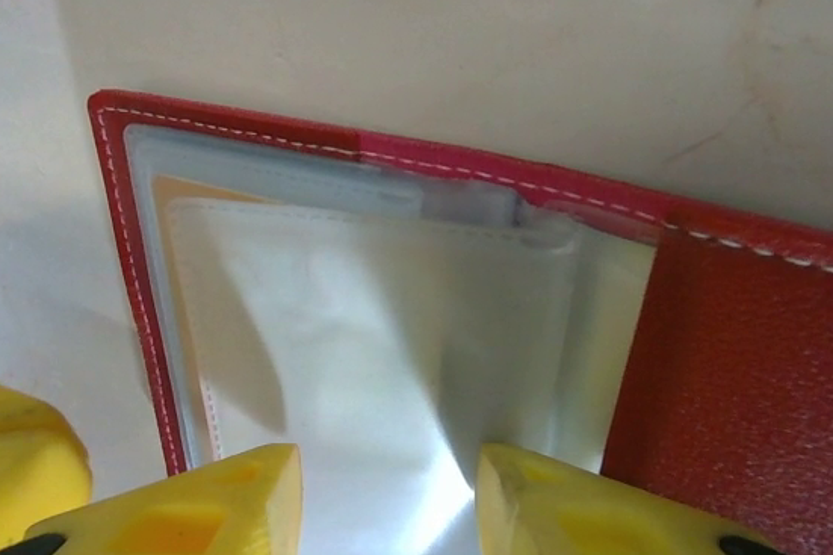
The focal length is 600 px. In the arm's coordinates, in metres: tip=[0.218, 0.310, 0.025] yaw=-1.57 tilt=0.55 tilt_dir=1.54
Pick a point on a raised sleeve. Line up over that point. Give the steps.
Raised sleeve: at (386, 337)
Where the gripper would land: (414, 445)
Error right in the picture: about -0.005 m
Error up in the picture: about 0.020 m
Picture right, in the arm's axes = (cos(yaw), sin(yaw)) = (cos(-1.57), sin(-1.57)) = (0.001, -1.000)
Picture up, in the arm's axes = (-sin(yaw), cos(yaw)) = (1.000, 0.001)
Move = error right * picture right + error up * picture up = -0.005 * (0.001, -1.000) + 0.020 * (1.000, 0.001) = (0.020, 0.005) m
Goal = tip + move = (0.218, 0.310) + (0.020, 0.005) = (0.238, 0.315) m
Length of the move = sqrt(0.020^2 + 0.005^2) = 0.021 m
Lined up to begin with (within 0.02 m)? 0.021 >= 0.02, so no
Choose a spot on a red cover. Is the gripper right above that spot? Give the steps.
Red cover: at (749, 399)
Where the gripper would land: (414, 445)
Error right in the picture: about 0.043 m
Error up in the picture: about 0.028 m
Picture right, in the arm's axes = (cos(yaw), sin(yaw)) = (cos(-1.57), sin(-1.57)) = (0.001, -1.000)
Picture up, in the arm's axes = (-sin(yaw), cos(yaw)) = (1.000, 0.001)
Move = error right * picture right + error up * picture up = 0.043 * (0.001, -1.000) + 0.028 * (1.000, 0.001) = (0.028, -0.043) m
Goal = tip + move = (0.218, 0.310) + (0.028, -0.043) = (0.246, 0.267) m
Length of the move = sqrt(0.028^2 + (-0.043)^2) = 0.051 m
Lined up (within 0.02 m)? 0.051 >= 0.02, so no
